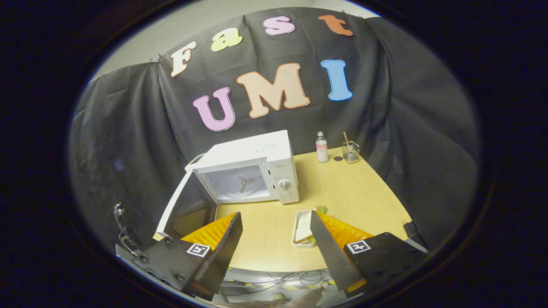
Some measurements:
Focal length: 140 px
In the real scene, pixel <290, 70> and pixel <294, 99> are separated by 195 millimetres, point to point.
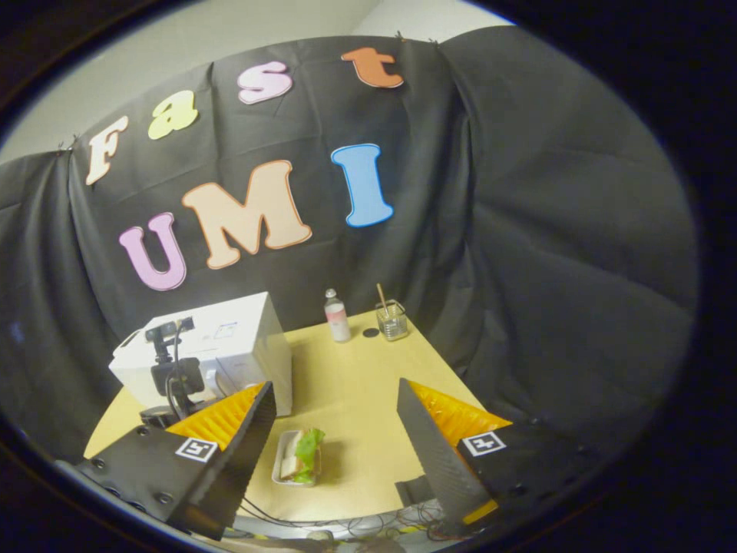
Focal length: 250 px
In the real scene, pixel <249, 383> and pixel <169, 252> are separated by 606 millimetres, point to point.
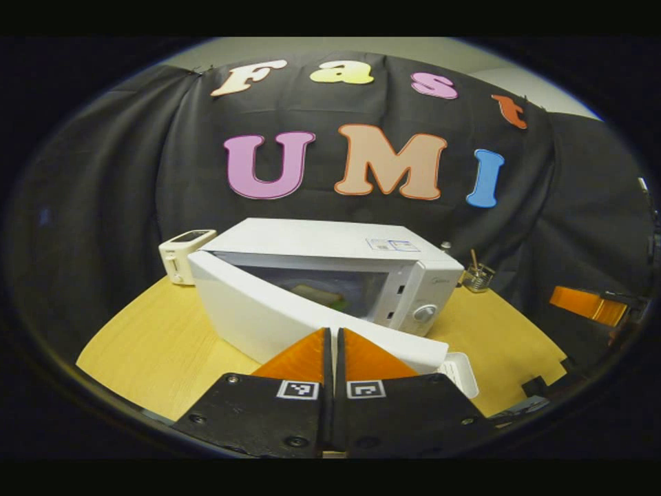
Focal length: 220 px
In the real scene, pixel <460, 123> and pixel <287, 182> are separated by 640 millimetres, point to point.
